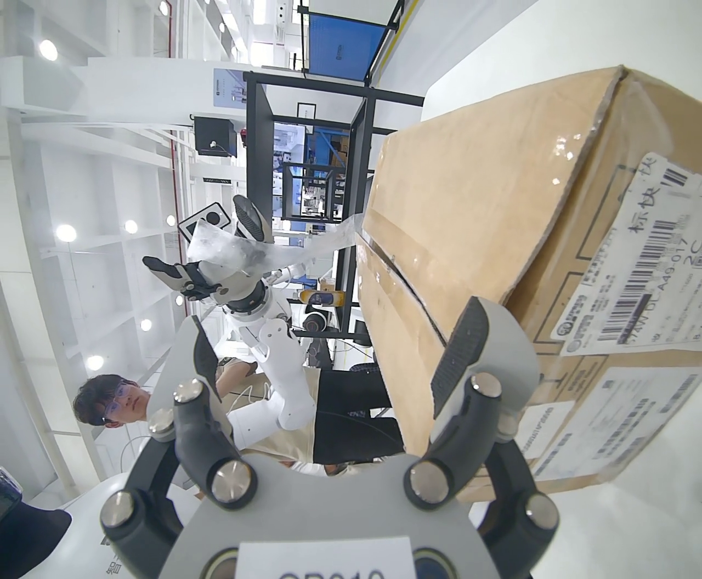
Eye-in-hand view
Query: Camera-to-box located at (482,180) range (inches)? No need to be exact. Leave out the unit.
Result: 4
Query: Compared to pixel (603,93), how much farther from the lens is pixel (552,386) (inches)? No need to be exact. Leave out the unit.
Result: 2
Query: Which of pixel (612,145) and pixel (260,152) is the camera farther from?
Result: pixel (260,152)
Query: depth from camera for pixel (138,239)
In inches, please. No need to be exact. Leave out the unit.
Result: 172
Query: Who is nearer to the camera, pixel (204,464) or pixel (119,167)?
Result: pixel (204,464)
Query: Work out how far the box located at (482,180) is from pixel (204,464). In inches, please. No need to be exact. Leave out the unit.
Result: 5
